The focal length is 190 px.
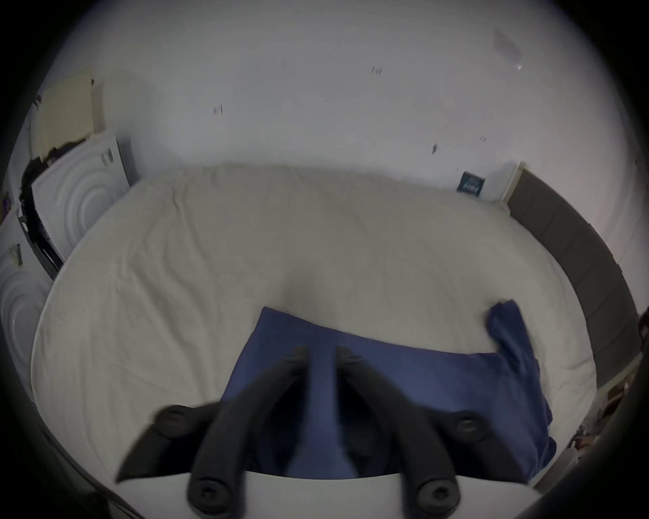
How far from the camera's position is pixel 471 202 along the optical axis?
2.320 feet

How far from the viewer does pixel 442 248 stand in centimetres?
41.9

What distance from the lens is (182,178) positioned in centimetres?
56.5

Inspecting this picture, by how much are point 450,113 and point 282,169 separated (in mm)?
789

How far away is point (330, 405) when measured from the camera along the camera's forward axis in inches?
7.19

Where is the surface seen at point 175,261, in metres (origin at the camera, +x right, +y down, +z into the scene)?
(-0.286, 0.001, 0.297)

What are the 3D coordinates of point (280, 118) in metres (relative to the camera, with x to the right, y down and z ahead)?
(-0.180, -0.578, 0.630)

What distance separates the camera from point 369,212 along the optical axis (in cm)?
49.1

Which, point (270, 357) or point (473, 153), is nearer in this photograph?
point (270, 357)

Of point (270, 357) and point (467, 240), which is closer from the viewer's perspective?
point (270, 357)

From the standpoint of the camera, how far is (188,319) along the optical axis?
22.9 cm

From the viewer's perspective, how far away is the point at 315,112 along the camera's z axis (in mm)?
619

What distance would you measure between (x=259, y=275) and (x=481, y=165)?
1.161 metres

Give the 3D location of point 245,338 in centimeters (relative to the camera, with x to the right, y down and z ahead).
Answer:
(-10.5, 10.4, 23.1)

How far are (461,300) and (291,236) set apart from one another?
1.204ft

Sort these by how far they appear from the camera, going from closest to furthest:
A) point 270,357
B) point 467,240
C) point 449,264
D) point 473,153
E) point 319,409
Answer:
point 319,409
point 270,357
point 449,264
point 467,240
point 473,153

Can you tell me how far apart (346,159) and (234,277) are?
70.7 centimetres

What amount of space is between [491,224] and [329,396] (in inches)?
32.80

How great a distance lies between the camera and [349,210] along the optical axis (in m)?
0.485

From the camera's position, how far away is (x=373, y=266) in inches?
13.85

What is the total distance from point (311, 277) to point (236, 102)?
31.26 inches

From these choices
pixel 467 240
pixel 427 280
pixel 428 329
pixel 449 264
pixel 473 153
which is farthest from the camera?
pixel 473 153

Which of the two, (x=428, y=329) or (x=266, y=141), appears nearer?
(x=428, y=329)
